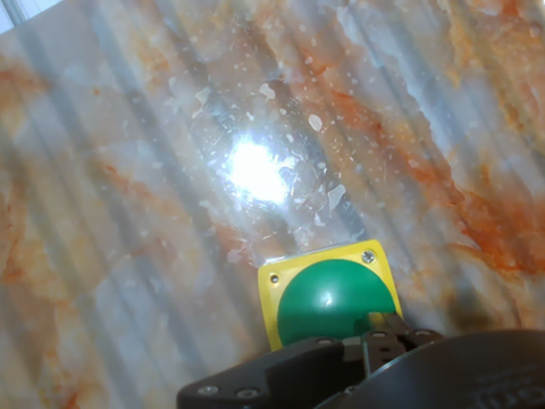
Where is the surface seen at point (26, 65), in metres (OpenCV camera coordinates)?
(-0.164, -0.093, 0.353)

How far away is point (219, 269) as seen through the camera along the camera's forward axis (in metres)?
0.343

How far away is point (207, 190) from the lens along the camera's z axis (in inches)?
13.66

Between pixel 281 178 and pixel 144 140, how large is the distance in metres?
0.095

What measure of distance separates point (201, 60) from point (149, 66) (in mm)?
35

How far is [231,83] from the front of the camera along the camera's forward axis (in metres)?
0.352

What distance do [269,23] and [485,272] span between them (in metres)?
0.225

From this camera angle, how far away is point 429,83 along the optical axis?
35.1 cm

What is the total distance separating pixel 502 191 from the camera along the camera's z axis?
1.134ft

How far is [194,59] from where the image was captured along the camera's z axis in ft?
1.158

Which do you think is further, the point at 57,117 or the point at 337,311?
the point at 57,117

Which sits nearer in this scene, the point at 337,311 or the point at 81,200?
the point at 337,311

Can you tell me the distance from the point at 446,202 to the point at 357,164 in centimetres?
6.7

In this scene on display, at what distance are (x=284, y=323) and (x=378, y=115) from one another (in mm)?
168

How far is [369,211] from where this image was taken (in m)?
0.346

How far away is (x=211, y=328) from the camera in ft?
1.118

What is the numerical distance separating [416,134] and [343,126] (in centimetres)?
5.0

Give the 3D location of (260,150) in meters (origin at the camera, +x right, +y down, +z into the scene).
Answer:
(-0.008, -0.037, 0.348)

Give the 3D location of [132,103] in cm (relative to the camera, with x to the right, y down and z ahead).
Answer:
(-9.4, -6.8, 35.1)

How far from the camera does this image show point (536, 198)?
13.59 inches

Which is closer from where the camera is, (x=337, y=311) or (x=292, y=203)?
(x=337, y=311)
